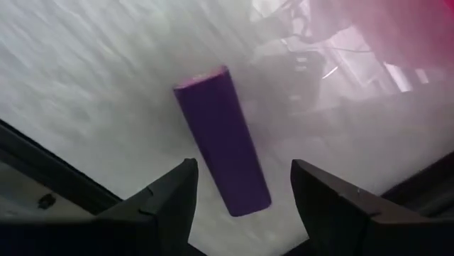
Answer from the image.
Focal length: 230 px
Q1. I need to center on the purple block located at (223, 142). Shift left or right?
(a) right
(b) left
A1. b

